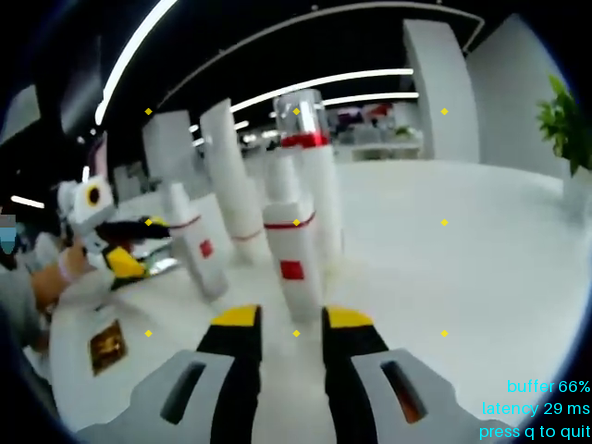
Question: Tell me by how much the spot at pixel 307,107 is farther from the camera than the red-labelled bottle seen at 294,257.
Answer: The spot at pixel 307,107 sits 2.0 centimeters further back.

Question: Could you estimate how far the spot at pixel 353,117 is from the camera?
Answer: Looks like 413.5 centimeters.

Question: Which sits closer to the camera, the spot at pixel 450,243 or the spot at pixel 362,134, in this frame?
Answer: The spot at pixel 450,243 is nearer the lens.

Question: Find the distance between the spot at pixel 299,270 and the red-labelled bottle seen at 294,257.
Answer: Just about 1.0 centimeters.

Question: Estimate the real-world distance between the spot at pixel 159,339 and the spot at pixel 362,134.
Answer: My estimate is 351.4 centimeters.

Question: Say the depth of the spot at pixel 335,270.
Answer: Maybe 20.1 centimeters.

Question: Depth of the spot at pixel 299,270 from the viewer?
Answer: About 12.3 centimeters from the camera.

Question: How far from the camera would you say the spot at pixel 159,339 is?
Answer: 13.3 centimeters or so.

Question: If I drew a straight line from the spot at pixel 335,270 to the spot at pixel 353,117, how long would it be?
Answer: 491.1 centimeters or so.

